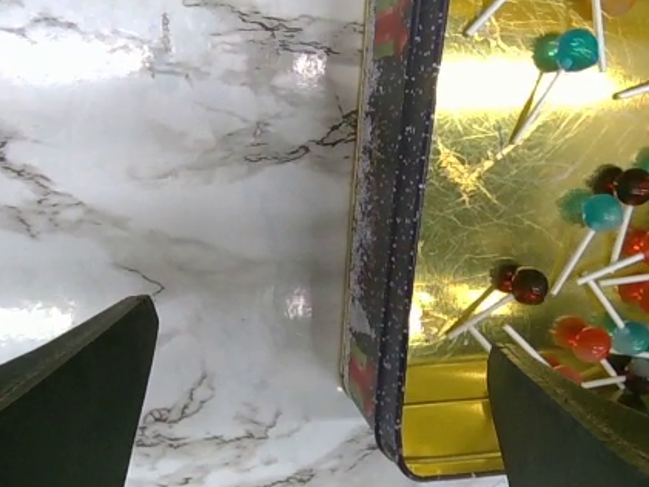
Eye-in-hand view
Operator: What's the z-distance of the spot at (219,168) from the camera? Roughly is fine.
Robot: Around 20 cm.
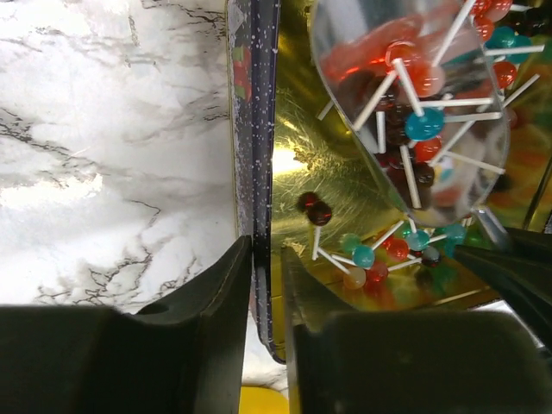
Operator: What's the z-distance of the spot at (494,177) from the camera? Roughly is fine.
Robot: Around 15 cm.
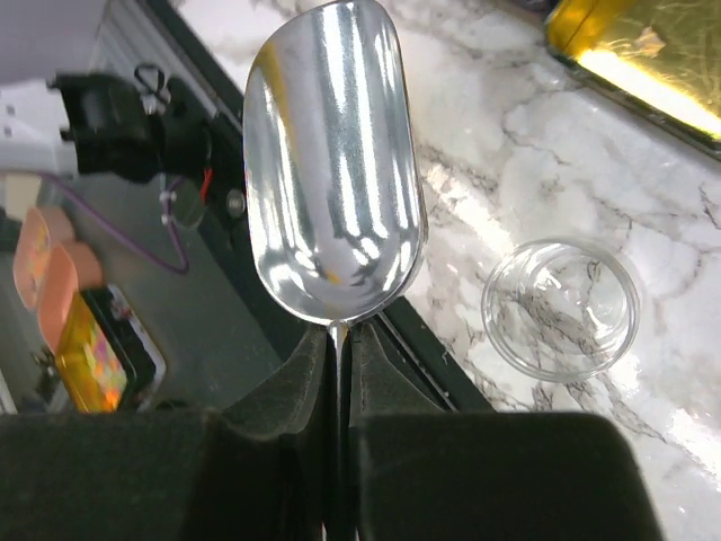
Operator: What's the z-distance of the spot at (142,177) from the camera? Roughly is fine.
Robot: Around 44 cm.
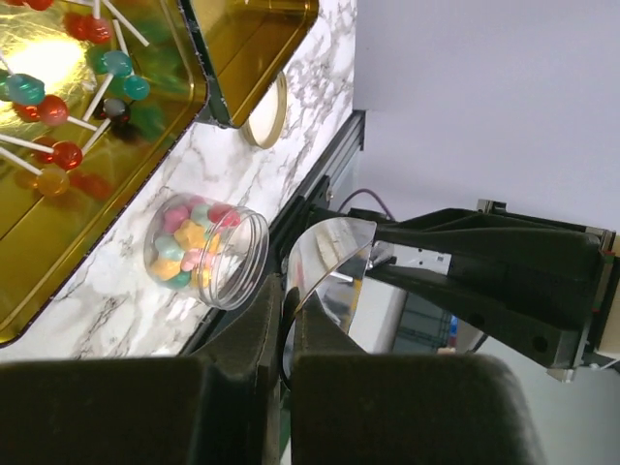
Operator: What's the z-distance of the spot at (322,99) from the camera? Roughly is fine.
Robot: Around 56 cm.
